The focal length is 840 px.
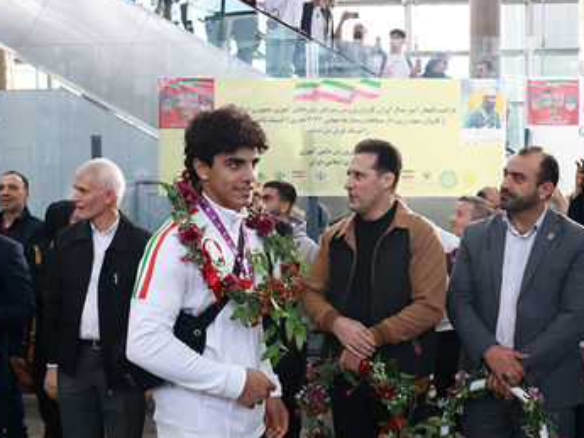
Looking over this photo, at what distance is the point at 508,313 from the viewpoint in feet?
11.2

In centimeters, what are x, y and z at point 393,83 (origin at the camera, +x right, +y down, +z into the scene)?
(85, -113, 710)

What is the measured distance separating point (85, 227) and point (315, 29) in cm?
719

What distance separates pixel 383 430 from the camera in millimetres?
3355

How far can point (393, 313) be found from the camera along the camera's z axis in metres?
3.38

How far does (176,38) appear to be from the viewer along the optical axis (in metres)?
8.38

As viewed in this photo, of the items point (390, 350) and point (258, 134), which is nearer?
point (258, 134)

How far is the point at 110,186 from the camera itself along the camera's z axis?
12.3 feet

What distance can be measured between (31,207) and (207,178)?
5.36 metres

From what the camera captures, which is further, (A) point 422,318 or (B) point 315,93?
(B) point 315,93

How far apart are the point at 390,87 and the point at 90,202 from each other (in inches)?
156

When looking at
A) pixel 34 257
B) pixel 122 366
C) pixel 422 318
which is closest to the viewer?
pixel 122 366

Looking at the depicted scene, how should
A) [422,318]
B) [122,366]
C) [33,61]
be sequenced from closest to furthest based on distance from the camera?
[122,366] < [422,318] < [33,61]

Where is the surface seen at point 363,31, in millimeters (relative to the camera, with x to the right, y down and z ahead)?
(1066, -2821, 12760)

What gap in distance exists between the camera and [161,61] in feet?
26.0

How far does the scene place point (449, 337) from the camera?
5172 mm

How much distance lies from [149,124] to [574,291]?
5.55 metres

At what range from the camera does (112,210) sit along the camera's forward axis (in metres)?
3.79

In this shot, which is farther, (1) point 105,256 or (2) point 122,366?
(1) point 105,256

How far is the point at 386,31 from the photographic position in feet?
57.6

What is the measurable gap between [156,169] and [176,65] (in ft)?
3.52

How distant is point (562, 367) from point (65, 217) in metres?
3.20

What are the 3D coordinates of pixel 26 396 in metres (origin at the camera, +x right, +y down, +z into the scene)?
(-2.37, 1.58, 7.37)
